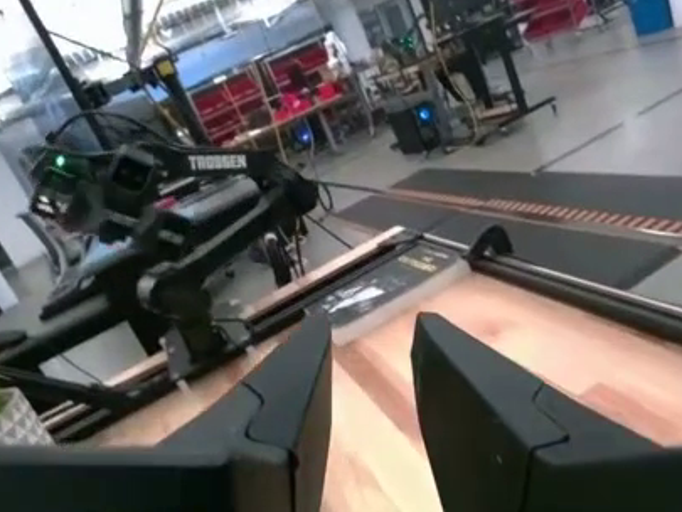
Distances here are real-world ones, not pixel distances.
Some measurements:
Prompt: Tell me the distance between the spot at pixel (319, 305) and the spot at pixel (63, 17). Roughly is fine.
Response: 514 cm

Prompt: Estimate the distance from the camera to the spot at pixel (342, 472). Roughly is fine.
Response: 49 cm

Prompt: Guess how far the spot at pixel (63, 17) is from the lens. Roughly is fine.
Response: 476 cm

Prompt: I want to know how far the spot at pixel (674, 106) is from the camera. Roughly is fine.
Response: 409 cm

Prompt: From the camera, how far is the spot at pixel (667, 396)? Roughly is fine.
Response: 43 cm

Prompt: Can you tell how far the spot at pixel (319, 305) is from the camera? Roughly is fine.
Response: 82 cm

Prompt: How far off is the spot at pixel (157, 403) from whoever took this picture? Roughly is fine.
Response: 78 cm

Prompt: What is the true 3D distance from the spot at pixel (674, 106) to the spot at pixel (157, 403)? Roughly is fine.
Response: 450 cm

